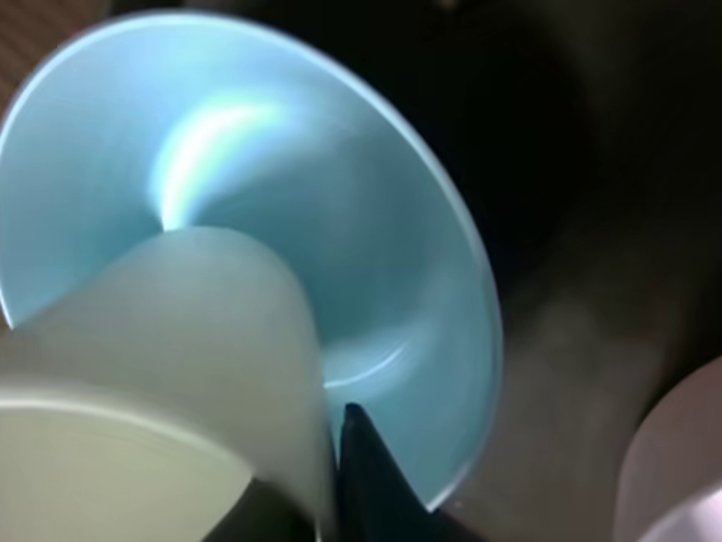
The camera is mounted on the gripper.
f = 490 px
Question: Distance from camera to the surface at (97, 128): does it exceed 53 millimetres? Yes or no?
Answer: yes

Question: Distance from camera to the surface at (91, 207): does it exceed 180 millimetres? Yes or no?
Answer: no

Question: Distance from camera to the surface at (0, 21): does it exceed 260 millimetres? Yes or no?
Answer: no

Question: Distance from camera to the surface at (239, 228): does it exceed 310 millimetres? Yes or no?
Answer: no

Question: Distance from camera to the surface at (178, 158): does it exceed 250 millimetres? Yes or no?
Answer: no

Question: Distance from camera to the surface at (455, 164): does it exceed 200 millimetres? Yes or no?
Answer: no

